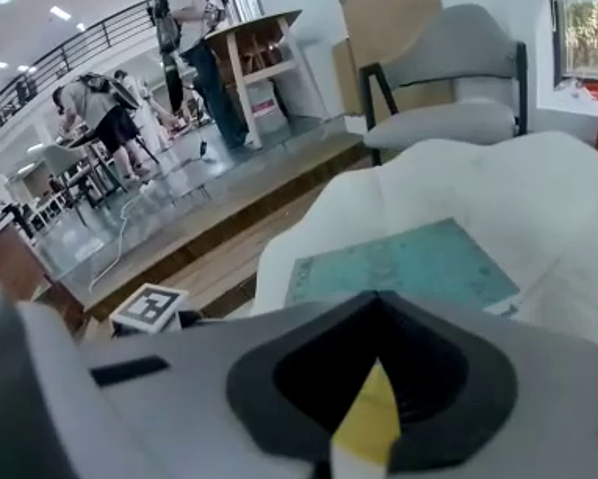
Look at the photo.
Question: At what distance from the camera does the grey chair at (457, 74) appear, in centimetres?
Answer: ~55.7 cm

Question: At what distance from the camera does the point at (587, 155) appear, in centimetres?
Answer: ~17.0 cm

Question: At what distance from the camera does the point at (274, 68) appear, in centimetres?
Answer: ~122.5 cm

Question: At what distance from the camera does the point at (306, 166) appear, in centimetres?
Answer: ~123.7 cm

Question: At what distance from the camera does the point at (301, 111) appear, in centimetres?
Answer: ~187.0 cm

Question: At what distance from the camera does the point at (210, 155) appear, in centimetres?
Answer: ~192.7 cm

